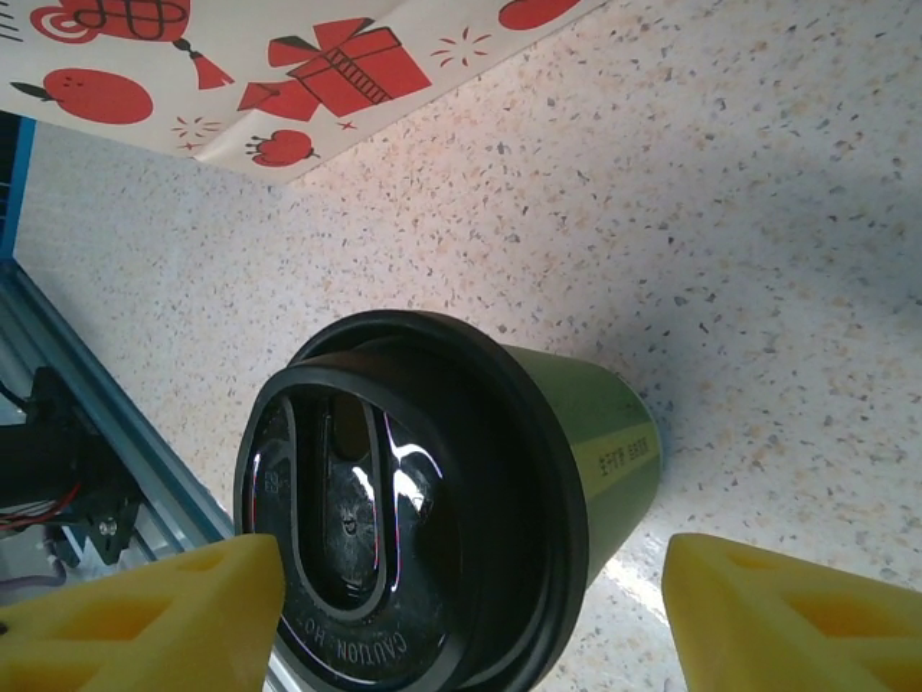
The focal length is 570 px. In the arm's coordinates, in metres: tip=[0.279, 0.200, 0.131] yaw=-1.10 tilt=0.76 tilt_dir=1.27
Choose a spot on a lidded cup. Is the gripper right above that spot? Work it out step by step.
Lidded cup: pixel (432, 535)
Going straight down, the gripper lands at: (476, 559)
Gap right in the image: about -0.009 m
Gap up in the image: about 0.002 m
Image right, in the arm's axes = (cos(yaw), sin(yaw)) = (cos(-1.10), sin(-1.10)) = (0.454, -0.891)
Image up, in the arm's axes = (-sin(yaw), cos(yaw)) = (0.891, 0.454)
Move = gap right * image right + gap up * image up = -0.009 * (0.454, -0.891) + 0.002 * (0.891, 0.454) = (-0.002, 0.009) m
Target = tip + move = (0.279, 0.200) + (-0.002, 0.009) = (0.277, 0.209) m
Distance to move = sqrt((-0.002)^2 + 0.009^2) = 0.009 m
Lined up (within 0.02 m)? 0.009 < 0.02, so yes
